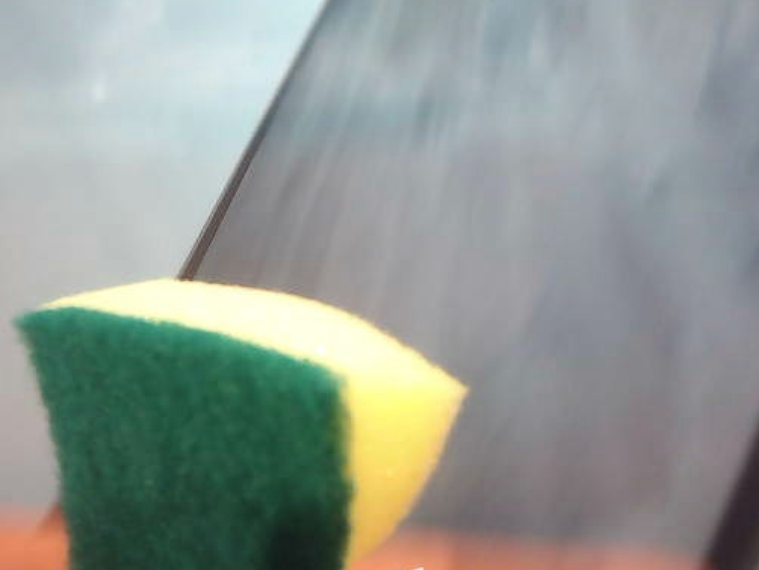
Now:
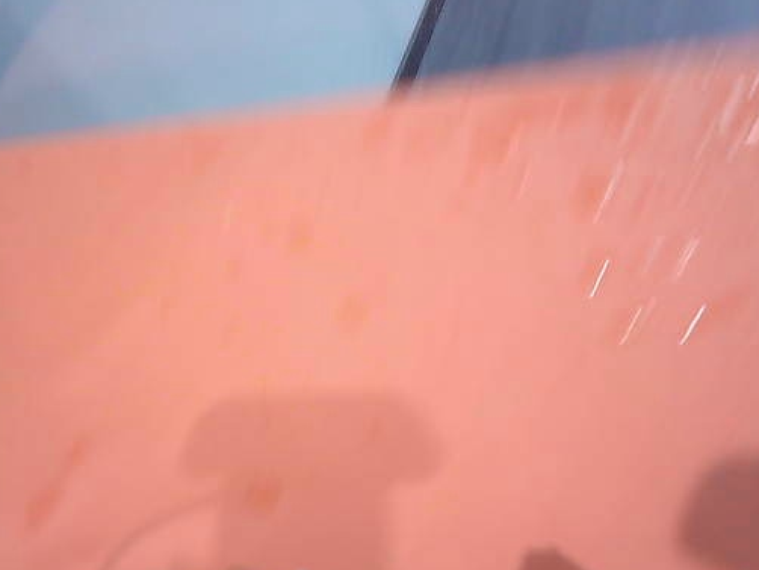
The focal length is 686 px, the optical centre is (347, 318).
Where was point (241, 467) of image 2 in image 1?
out of view
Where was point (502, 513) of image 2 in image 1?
out of view
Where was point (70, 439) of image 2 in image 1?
out of view
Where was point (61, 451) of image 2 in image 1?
out of view
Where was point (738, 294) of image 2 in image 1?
out of view
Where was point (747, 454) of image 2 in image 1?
out of view
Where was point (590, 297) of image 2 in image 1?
out of view
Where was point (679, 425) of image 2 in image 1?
out of view
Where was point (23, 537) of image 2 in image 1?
out of view
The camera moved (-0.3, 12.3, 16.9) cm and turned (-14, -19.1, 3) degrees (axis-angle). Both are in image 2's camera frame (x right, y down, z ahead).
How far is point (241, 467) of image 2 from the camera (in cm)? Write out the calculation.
In image 1: out of view, so can't triangulate
Estimated depth: about 24.4 cm
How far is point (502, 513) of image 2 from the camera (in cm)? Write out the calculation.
In image 1: out of view, so can't triangulate
Estimated depth: about 20.0 cm
